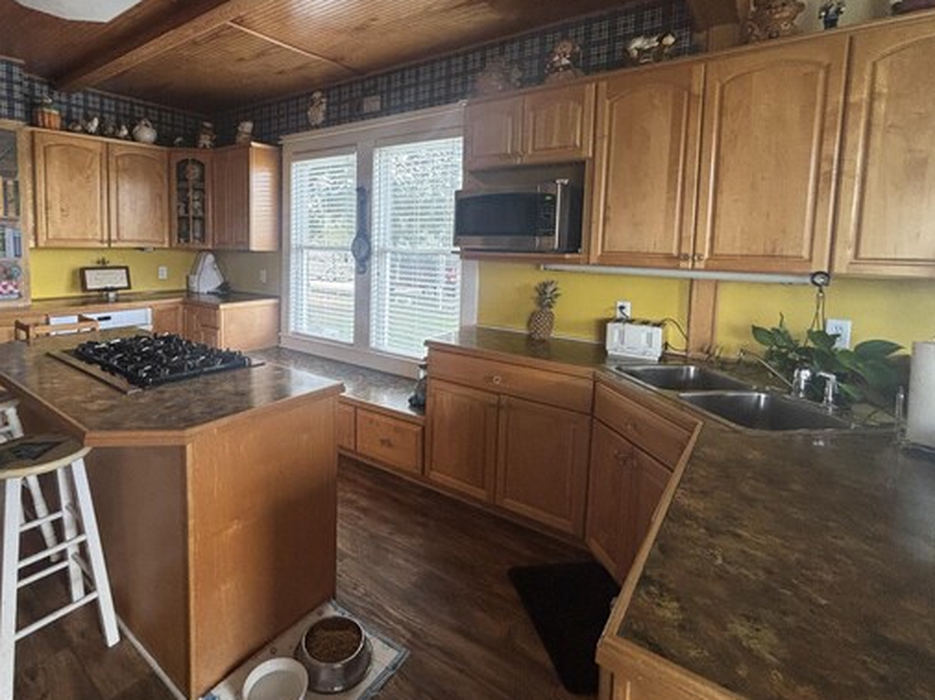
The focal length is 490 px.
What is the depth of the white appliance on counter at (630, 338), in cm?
237.1
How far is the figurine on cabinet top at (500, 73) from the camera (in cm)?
270.1
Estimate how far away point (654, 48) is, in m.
2.283
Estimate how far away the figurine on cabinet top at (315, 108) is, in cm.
389.1
